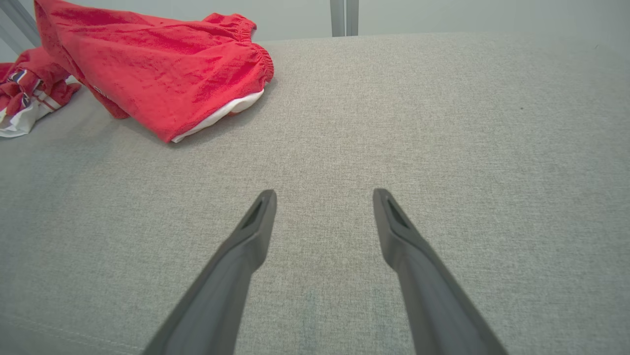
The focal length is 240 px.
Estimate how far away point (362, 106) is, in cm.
27.3
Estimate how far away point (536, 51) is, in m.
0.332
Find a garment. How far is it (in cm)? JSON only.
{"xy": [165, 69], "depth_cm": 27.1}
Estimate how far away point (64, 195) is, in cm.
25.1
